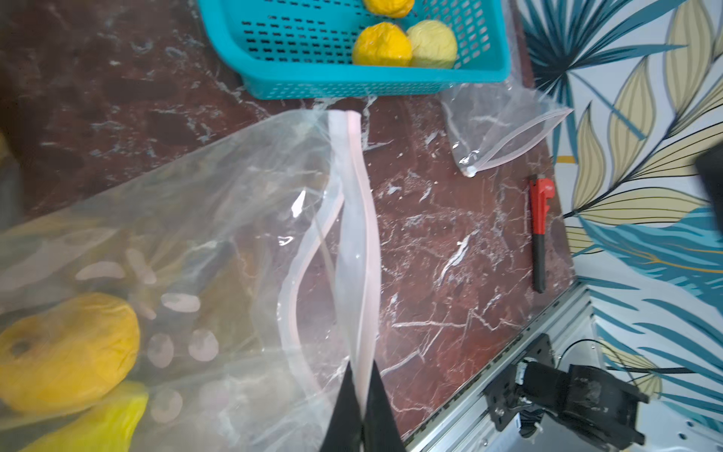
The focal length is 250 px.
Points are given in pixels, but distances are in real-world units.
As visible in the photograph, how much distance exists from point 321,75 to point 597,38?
0.624 metres

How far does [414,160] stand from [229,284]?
0.944 feet

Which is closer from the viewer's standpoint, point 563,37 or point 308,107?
point 308,107

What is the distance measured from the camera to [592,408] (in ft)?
1.102

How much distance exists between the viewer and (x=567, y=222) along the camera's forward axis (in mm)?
620

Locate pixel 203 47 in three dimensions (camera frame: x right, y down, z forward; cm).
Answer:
(-16.0, -16.9, 25.6)

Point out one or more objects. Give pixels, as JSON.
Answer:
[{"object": "empty clear zip bag", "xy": [505, 133]}]

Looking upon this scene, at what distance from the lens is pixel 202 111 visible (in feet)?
0.827

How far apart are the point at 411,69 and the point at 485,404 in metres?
0.477

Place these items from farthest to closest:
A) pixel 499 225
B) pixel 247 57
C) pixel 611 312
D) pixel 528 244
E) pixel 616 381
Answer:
pixel 611 312, pixel 528 244, pixel 499 225, pixel 616 381, pixel 247 57

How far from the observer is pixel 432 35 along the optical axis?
0.322 metres

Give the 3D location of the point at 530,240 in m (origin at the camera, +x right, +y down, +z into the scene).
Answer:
(0.345, 0.030, 0.517)

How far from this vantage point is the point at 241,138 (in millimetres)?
267

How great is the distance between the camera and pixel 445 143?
0.418 metres

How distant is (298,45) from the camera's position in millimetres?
301

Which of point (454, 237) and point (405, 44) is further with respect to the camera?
point (454, 237)

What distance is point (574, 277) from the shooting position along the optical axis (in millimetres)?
592

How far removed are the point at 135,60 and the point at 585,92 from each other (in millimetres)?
752
